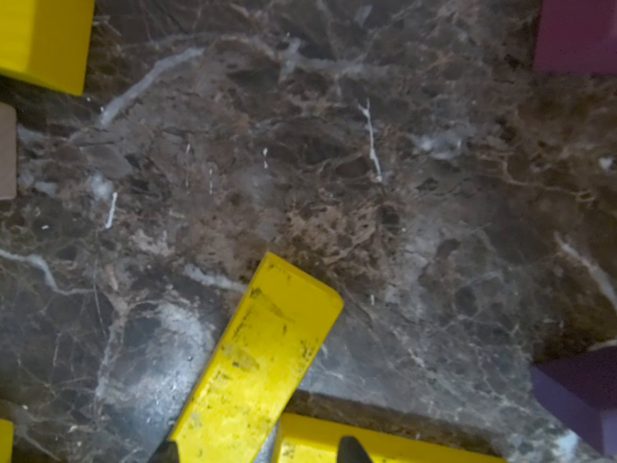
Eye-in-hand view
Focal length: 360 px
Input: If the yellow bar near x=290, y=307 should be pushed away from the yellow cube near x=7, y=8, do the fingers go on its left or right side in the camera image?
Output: left
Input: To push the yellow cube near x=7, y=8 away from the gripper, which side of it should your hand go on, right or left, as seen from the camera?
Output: right
